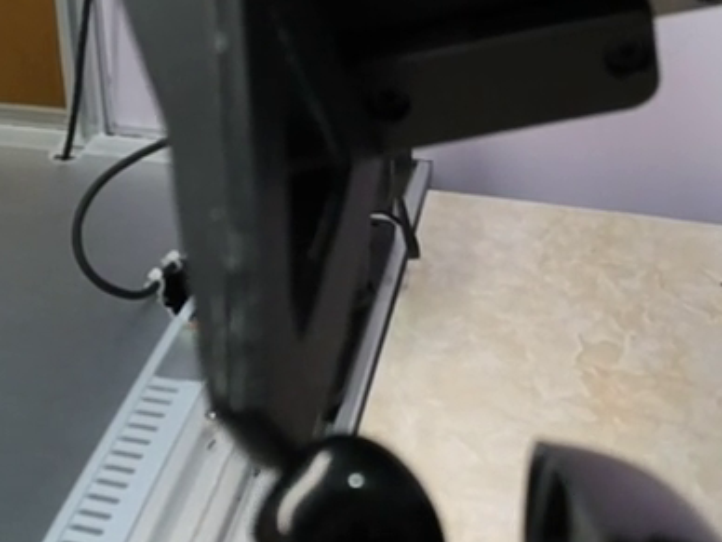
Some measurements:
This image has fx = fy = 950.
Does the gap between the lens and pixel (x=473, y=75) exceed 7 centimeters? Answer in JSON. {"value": true}
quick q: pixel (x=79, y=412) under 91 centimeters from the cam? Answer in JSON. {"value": true}
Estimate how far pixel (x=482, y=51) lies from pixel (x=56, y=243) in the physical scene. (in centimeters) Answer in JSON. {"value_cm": 56.9}
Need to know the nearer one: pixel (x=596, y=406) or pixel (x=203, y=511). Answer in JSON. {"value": "pixel (x=203, y=511)"}
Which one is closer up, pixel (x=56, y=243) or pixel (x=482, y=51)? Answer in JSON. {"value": "pixel (x=482, y=51)"}
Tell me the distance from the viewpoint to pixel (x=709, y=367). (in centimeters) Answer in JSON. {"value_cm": 56.2}
